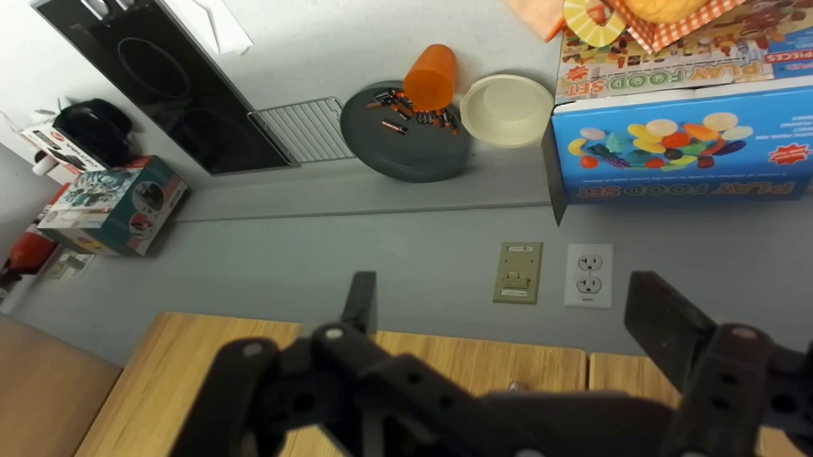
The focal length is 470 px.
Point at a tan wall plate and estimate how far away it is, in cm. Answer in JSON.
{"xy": [517, 273], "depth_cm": 77.3}
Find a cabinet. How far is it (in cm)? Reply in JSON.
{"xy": [171, 375], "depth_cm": 46.8}
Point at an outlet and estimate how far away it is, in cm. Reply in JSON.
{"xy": [589, 277], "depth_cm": 71.9}
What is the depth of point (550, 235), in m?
0.79
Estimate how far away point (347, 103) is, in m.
0.87
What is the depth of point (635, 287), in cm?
15.4
